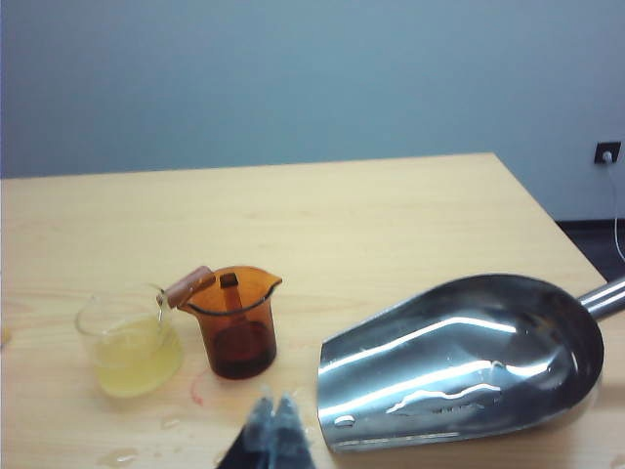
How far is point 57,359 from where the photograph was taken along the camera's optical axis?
0.35m

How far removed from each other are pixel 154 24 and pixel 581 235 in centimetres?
189.5

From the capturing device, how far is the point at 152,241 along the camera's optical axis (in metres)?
0.51

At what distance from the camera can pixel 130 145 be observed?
1773 millimetres

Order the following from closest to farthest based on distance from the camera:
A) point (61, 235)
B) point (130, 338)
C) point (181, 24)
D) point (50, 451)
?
point (50, 451), point (130, 338), point (61, 235), point (181, 24)

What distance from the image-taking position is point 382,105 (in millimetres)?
1655

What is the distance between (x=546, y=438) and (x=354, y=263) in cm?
22.4

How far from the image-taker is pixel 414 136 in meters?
1.72

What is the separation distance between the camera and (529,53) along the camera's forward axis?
1.59 metres

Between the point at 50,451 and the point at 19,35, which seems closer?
the point at 50,451

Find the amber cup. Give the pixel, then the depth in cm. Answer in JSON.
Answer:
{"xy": [235, 321], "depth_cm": 29.4}

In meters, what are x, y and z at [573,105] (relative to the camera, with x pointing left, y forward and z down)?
(-0.962, 1.679, -0.482)

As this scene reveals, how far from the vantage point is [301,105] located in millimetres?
1649

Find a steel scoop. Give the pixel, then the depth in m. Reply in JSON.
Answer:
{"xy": [470, 362], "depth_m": 0.287}

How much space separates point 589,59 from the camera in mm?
1600

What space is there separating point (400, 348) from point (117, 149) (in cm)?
176.8

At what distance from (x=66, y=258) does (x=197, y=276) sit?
0.26 m

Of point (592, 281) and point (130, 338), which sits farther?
point (592, 281)

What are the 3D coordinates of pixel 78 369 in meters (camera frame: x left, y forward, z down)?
(0.180, 0.335, 0.103)
